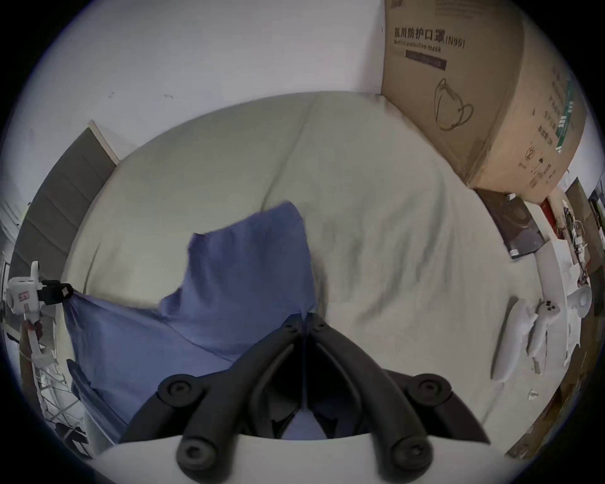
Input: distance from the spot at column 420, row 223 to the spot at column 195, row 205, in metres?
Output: About 0.356 metres
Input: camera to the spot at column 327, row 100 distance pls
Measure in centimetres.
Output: About 47.0 centimetres
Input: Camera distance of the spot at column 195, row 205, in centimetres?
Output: About 27.3 centimetres
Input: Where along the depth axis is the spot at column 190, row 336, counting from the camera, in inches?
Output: About 6.8 inches
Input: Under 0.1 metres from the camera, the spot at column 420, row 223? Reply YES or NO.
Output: NO
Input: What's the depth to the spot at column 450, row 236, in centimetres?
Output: About 19.9 centimetres
